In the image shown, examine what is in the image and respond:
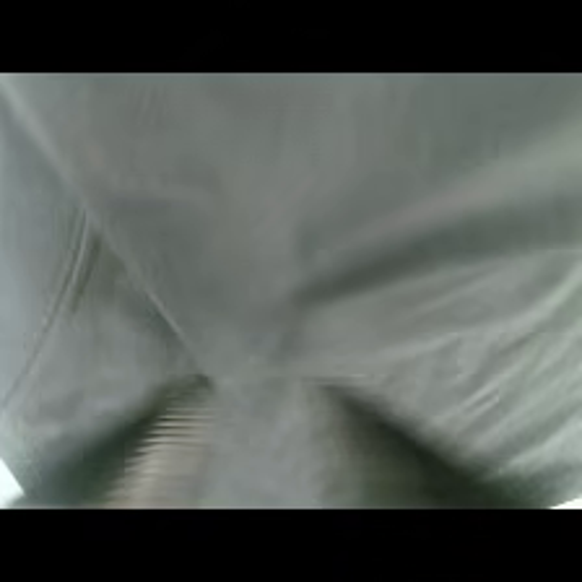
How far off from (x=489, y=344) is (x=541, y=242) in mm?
54

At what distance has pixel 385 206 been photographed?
20.3 cm

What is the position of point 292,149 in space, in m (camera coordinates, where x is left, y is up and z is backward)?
(-0.006, 0.043, -0.177)

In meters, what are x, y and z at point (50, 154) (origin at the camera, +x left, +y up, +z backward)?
(0.054, 0.036, -0.153)

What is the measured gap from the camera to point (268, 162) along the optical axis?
0.18m

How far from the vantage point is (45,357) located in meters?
0.19

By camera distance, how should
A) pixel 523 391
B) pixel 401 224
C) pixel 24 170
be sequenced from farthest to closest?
pixel 523 391 → pixel 401 224 → pixel 24 170

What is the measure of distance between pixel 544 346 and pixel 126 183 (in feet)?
0.72

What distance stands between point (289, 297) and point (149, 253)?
0.177 feet

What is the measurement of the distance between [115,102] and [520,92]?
12.4 centimetres

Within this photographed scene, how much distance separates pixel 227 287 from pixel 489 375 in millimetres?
154

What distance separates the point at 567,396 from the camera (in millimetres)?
337

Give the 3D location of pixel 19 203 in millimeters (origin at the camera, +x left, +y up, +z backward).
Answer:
(64, 25, -158)

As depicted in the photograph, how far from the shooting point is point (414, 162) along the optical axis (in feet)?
0.64

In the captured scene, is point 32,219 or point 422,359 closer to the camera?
point 32,219

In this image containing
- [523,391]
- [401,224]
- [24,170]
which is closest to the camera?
[24,170]

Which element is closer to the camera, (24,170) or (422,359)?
(24,170)

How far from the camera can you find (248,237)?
0.19 metres

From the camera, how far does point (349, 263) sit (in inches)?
8.42

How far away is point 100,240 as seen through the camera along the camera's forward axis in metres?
0.17

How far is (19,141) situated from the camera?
149mm

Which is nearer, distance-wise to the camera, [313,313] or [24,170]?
[24,170]
